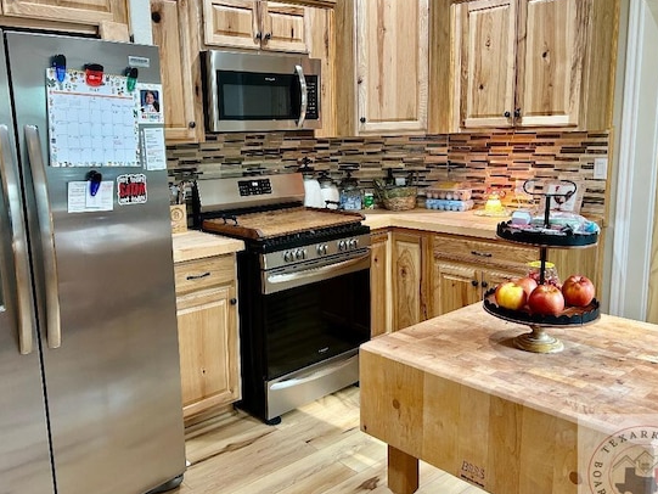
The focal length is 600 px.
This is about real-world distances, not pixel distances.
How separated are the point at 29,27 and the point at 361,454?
7.18 feet

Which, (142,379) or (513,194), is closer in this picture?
(142,379)

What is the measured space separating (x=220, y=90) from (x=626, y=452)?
8.04 feet

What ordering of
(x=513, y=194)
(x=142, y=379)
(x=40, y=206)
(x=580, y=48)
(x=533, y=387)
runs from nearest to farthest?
(x=533, y=387), (x=40, y=206), (x=142, y=379), (x=580, y=48), (x=513, y=194)

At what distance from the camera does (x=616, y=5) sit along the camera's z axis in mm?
3103

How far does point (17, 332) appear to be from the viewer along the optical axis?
188 centimetres

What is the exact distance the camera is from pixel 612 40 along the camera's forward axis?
314cm

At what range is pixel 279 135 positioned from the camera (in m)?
3.67

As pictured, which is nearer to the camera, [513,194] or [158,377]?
[158,377]

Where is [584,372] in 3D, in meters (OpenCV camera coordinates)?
(0.62, 0.31, 1.47)

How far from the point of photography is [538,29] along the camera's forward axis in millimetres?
3142

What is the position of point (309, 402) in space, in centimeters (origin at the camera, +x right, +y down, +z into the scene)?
(-10, 82, 316)

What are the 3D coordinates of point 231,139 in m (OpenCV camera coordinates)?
(-0.57, -0.63, 3.46)

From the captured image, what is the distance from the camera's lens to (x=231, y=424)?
3009mm

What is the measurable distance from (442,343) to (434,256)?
1.81m

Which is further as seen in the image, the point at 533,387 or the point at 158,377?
the point at 158,377

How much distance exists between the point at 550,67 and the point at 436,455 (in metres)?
2.34

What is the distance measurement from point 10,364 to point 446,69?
9.16 feet

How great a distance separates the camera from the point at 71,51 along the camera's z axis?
193 centimetres

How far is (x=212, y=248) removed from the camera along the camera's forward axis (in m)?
2.75

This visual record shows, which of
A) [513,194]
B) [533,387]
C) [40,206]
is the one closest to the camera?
[533,387]

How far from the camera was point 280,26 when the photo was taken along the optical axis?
3240mm

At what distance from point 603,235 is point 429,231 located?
936mm
